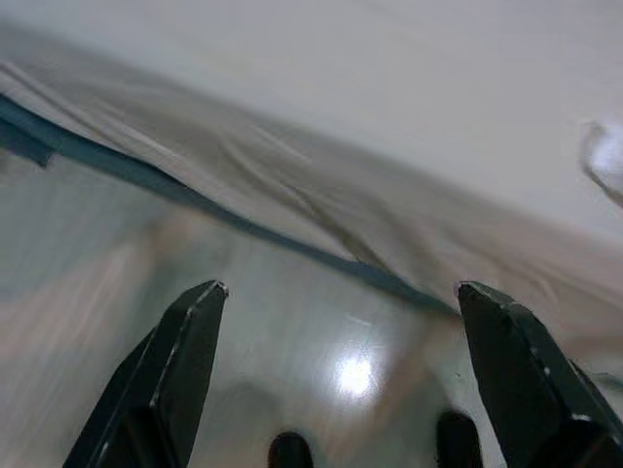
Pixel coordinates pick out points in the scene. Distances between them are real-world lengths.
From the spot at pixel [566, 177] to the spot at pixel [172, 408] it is thirty-three centimetres.
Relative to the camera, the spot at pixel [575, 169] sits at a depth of thirty-one centimetres.
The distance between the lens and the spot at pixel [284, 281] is seventy-one centimetres.
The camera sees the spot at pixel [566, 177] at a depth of thirty-one centimetres.
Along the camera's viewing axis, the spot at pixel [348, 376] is sixty-seven centimetres out.
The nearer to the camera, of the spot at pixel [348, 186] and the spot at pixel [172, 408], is the spot at pixel [172, 408].
